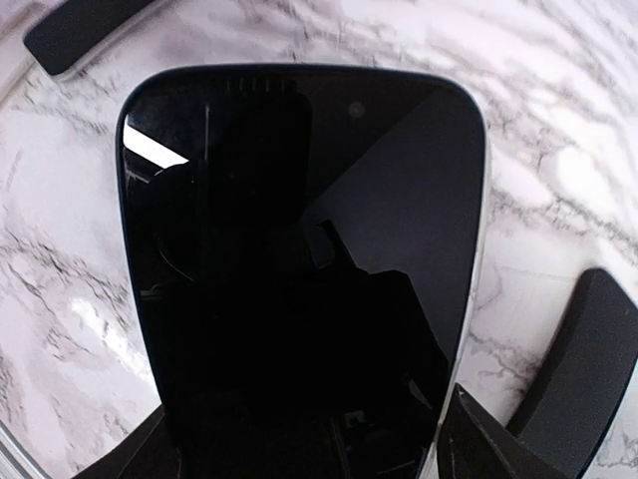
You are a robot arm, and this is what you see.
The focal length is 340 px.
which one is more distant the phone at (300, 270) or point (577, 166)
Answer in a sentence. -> Between point (577, 166) and the phone at (300, 270), the one that lies farther from the camera is point (577, 166).
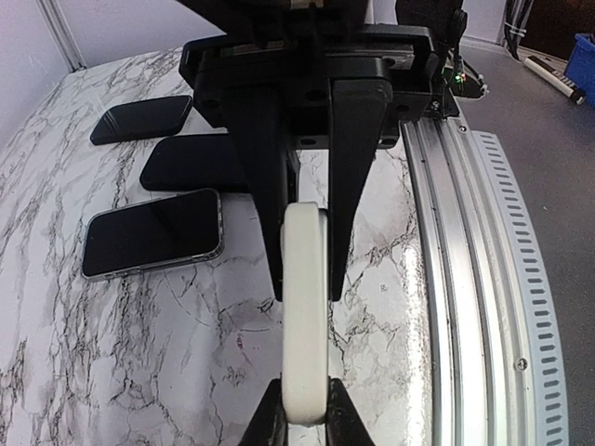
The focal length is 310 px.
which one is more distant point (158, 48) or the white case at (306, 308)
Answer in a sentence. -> Between the white case at (306, 308) and point (158, 48), the one that lies farther from the camera is point (158, 48).
